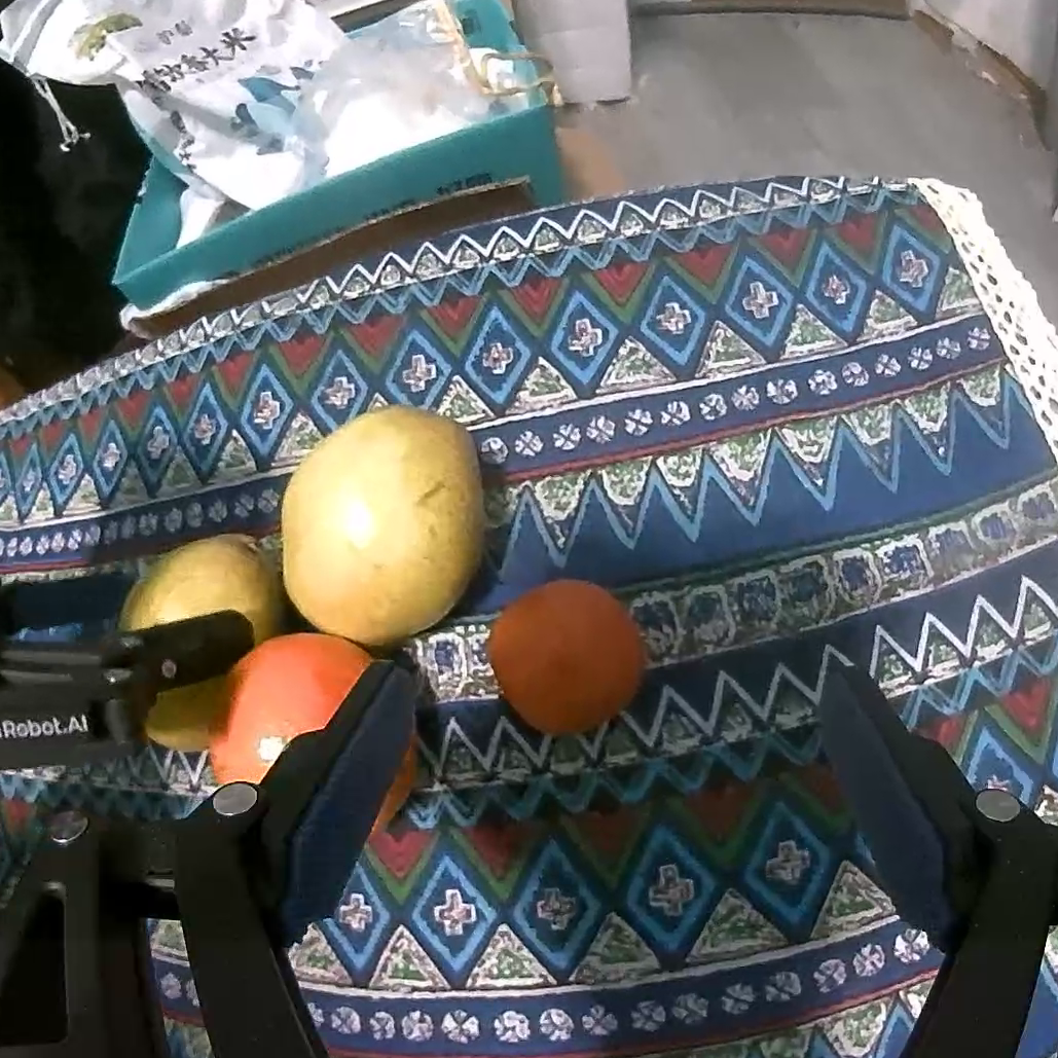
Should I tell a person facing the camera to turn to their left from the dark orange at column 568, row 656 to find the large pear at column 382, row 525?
No
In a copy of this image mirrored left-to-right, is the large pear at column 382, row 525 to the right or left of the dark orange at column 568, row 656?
Right
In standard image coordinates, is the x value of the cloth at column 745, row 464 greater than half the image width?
Yes
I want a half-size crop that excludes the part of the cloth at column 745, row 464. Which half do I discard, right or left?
Right
